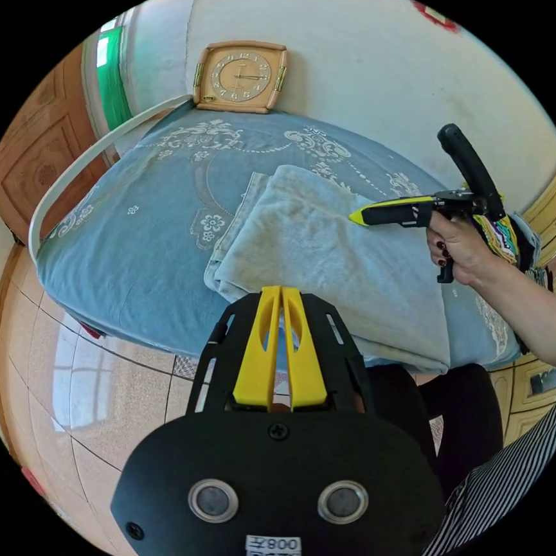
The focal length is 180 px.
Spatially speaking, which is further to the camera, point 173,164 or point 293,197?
point 173,164

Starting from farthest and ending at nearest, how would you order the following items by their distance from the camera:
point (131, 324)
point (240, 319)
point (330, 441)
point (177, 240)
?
point (177, 240) > point (131, 324) > point (240, 319) > point (330, 441)

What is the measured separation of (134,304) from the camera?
0.256m

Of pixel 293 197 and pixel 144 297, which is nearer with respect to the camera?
pixel 144 297

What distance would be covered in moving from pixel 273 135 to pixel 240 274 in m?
0.707

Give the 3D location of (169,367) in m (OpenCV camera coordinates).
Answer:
(-0.564, 0.445, 0.757)

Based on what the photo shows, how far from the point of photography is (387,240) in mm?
338

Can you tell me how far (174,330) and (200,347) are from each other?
0.170 feet

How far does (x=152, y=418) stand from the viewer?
61.1cm

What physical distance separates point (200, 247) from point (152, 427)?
0.997 m

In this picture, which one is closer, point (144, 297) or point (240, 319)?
point (240, 319)

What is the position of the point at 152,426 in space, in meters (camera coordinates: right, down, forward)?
(-0.663, 0.747, 0.590)

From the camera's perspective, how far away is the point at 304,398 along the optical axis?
0.058 m

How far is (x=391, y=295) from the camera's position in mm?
277

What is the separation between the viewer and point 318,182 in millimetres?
358

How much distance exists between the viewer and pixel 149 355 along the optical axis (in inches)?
29.90

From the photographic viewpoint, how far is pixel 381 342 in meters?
0.234

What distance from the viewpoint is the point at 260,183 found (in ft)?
1.206

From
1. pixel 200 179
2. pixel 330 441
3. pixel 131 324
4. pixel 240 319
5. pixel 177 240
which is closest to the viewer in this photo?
pixel 330 441

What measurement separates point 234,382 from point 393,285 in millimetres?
322

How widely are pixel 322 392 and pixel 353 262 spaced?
0.882 feet

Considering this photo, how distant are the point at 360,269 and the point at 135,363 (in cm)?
111.2

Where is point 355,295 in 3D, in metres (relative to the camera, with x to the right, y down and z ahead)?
(0.119, 0.026, 0.263)
